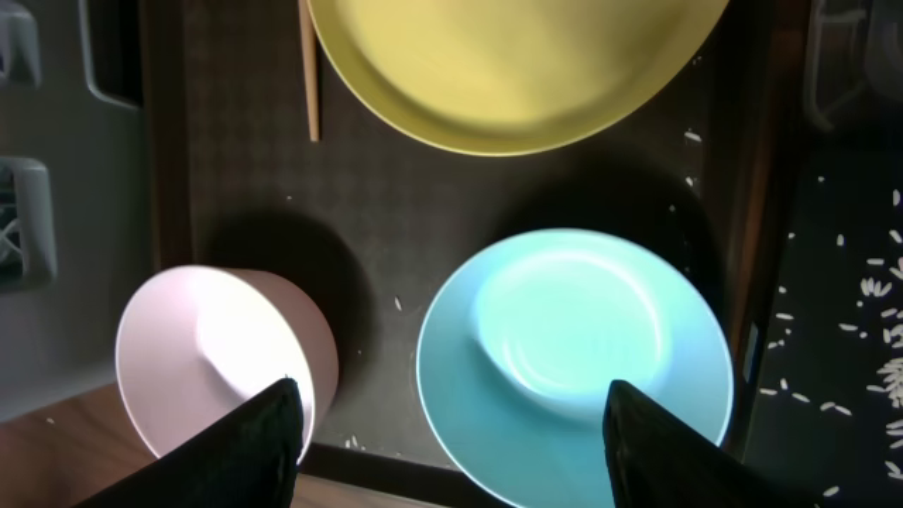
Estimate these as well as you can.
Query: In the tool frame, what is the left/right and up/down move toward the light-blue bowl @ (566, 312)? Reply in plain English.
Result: The alignment correction needed for the light-blue bowl @ (566, 312) in the end effector's frame is 5.6 cm to the right and 4.5 cm down.
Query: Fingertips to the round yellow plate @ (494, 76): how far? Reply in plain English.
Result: The separation between the fingertips and the round yellow plate @ (494, 76) measures 16.6 cm.
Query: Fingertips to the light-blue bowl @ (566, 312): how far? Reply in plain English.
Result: The separation between the fingertips and the light-blue bowl @ (566, 312) measures 13.5 cm.
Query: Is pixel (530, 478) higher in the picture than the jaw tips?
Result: No.
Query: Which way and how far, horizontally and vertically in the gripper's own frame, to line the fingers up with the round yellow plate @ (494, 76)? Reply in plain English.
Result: In the end effector's frame, pointing the fingers straight at the round yellow plate @ (494, 76) calls for a shift of 2.1 cm to the right and 5.7 cm up.
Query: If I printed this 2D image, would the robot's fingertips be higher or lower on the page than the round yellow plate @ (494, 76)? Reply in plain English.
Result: The robot's fingertips are lower in the 2D image.
